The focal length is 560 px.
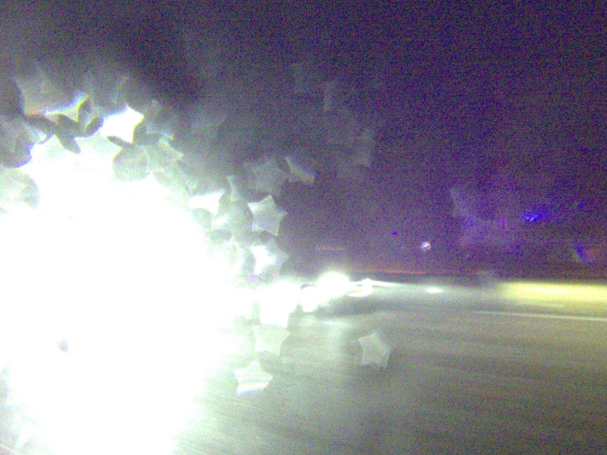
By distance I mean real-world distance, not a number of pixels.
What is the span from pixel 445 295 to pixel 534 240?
41.6 feet

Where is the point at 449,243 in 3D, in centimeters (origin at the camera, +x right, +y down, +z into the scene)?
(734, 78, 2836)

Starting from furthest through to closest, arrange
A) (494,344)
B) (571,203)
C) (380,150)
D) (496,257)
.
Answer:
1. (380,150)
2. (496,257)
3. (571,203)
4. (494,344)

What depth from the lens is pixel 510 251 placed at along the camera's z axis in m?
26.4

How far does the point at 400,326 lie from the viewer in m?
11.2

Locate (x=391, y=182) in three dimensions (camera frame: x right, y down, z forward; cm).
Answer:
(1066, -517, 6804)

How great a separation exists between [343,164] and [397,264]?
4170 centimetres

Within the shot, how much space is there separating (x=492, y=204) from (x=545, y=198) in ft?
7.94

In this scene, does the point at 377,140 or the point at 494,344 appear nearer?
the point at 494,344

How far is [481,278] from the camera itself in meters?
27.2

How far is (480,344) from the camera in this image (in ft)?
29.1

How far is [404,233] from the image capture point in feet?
98.8

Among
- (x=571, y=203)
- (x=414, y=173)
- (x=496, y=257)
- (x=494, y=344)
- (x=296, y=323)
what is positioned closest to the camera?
(x=494, y=344)

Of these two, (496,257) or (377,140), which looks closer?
(496,257)

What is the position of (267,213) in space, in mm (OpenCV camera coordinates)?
(-4192, -1506, 65665)

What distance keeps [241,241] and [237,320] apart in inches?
2233

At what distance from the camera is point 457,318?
12569mm

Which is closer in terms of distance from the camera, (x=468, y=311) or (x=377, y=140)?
(x=468, y=311)

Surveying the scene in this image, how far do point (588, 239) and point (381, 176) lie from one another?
45.7 metres

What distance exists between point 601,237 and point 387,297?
1300 cm

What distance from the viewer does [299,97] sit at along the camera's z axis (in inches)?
63.9

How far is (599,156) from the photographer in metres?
24.0

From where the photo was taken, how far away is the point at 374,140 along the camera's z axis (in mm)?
69321
